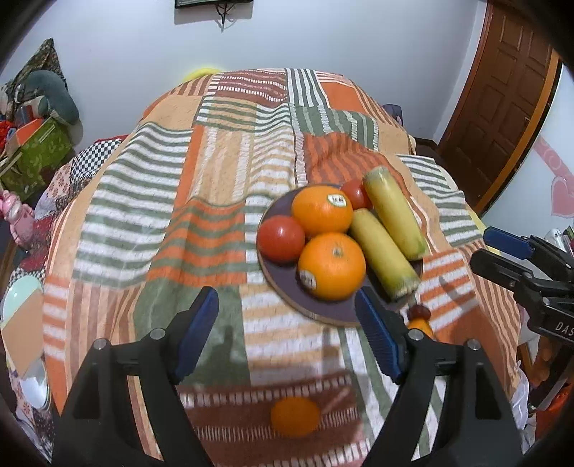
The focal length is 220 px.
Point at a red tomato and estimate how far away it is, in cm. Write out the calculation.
Position in the image: (280, 235)
Endpoints: (256, 239), (305, 239)
Apparent size = 305 - 256 = 49 px
Physical size ≈ 4.5 cm
Distance from the camera = focal length * physical size / apparent size = 220 * 4.5 / 49 = 20.2 cm
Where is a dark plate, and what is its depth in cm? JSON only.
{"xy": [339, 313], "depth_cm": 18.8}
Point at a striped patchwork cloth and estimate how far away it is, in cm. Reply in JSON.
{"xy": [166, 221], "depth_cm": 25.0}
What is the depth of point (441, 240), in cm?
27.6
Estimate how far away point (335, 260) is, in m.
0.181
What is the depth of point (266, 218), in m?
0.247
